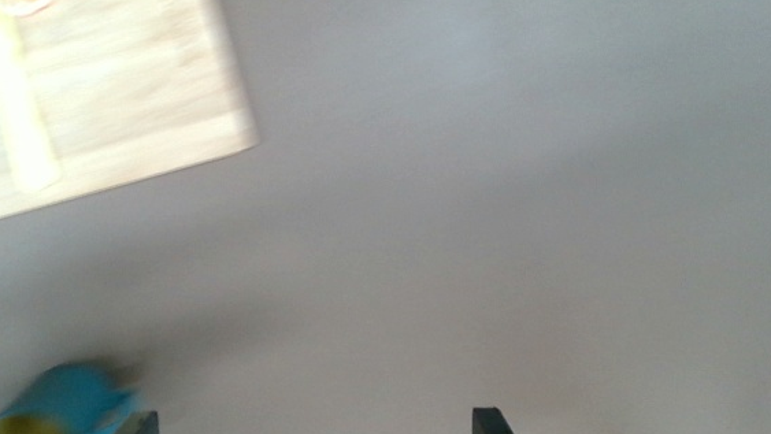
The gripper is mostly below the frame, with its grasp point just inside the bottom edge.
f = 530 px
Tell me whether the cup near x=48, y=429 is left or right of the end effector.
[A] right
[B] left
B
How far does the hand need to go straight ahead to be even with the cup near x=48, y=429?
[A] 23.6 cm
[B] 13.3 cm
A
